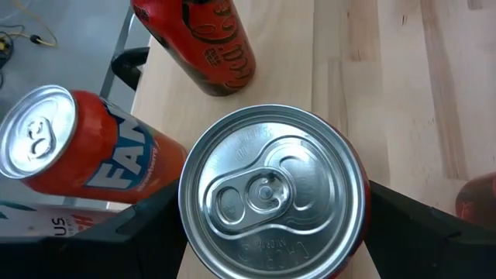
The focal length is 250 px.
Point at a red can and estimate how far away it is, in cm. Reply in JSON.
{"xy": [81, 151], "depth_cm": 13.3}
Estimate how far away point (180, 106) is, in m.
0.267
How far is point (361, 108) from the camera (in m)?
0.262
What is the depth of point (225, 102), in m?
0.254
